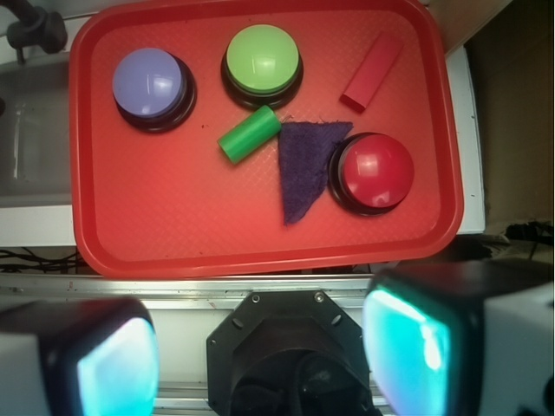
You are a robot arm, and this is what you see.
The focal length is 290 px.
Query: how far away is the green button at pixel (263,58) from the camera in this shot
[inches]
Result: 10.7 in
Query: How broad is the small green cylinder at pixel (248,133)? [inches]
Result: 1.1 in
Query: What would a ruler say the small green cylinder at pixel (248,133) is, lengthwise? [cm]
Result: 6.2 cm
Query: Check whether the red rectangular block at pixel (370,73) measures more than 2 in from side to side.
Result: No
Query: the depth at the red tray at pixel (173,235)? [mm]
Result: 297 mm
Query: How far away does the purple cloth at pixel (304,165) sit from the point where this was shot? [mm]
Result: 285 mm
